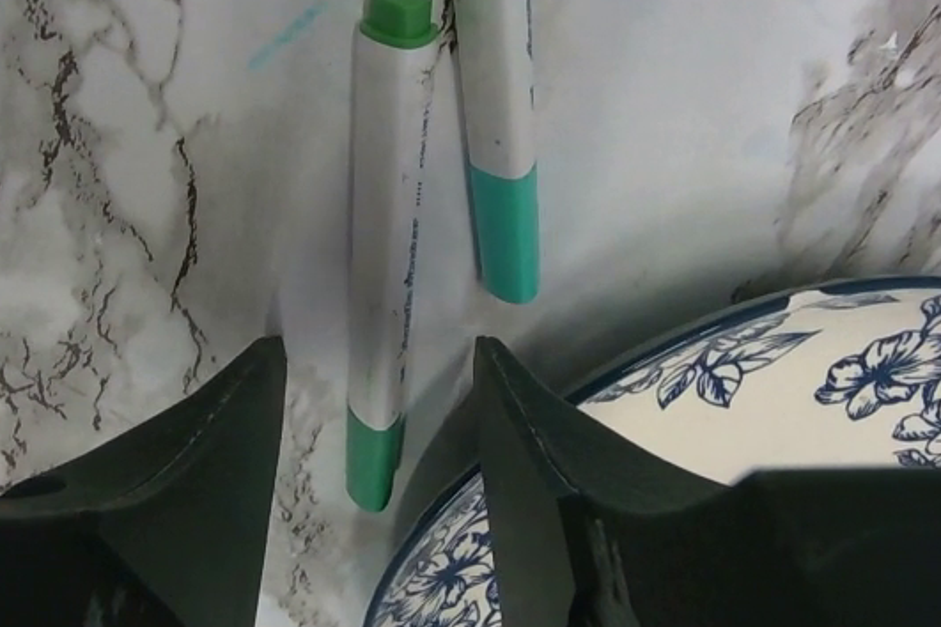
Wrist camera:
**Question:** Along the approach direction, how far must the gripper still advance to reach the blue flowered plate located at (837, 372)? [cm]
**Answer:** That'd be 1.3 cm.

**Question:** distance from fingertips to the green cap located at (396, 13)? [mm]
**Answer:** 71 mm in a straight line.

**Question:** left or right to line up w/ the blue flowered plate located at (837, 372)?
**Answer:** My answer: right.

